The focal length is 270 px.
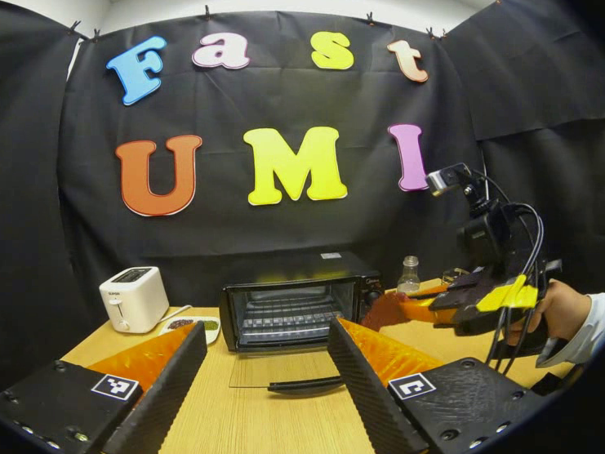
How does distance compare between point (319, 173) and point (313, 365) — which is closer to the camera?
point (313, 365)

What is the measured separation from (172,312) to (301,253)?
477mm

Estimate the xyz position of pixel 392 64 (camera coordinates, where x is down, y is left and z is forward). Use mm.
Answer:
(-801, -429, 896)

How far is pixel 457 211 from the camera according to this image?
0.992 meters

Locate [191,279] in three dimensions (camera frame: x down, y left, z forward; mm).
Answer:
(207, 368, 805)

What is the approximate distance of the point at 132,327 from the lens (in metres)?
0.517

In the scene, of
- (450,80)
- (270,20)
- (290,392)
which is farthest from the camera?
(450,80)

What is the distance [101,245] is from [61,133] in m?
0.504

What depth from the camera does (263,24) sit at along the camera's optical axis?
2.491 ft

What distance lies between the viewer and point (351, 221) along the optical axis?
2.946 ft

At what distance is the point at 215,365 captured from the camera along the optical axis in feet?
1.517

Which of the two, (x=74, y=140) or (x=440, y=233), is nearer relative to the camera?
(x=74, y=140)

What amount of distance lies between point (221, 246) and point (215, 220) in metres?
0.096

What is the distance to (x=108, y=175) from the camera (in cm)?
69.8

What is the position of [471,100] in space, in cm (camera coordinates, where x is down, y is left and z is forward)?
(-66.0, -84.7, 92.3)

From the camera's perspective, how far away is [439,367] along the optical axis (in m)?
0.077

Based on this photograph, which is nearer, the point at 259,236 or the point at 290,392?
the point at 290,392

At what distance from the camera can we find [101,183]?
688mm

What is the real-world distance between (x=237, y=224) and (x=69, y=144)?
2.349 feet

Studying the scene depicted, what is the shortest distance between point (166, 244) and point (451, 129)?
1.280m

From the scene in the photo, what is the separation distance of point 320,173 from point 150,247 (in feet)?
2.127

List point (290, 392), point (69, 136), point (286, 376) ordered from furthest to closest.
point (69, 136), point (286, 376), point (290, 392)

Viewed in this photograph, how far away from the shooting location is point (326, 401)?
0.356 meters
